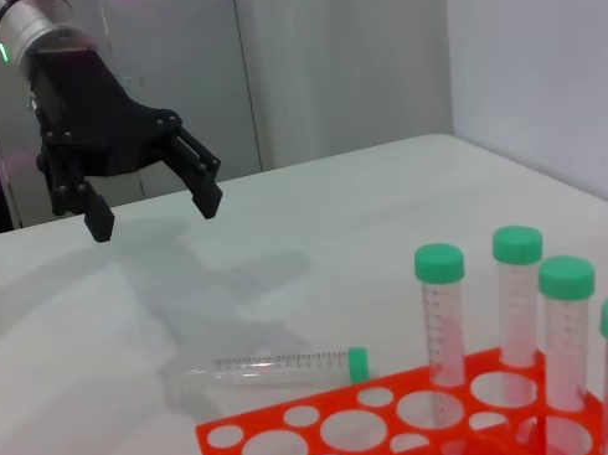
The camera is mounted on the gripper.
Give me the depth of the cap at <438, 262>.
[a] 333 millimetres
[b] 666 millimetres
a
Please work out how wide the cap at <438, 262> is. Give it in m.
0.020 metres
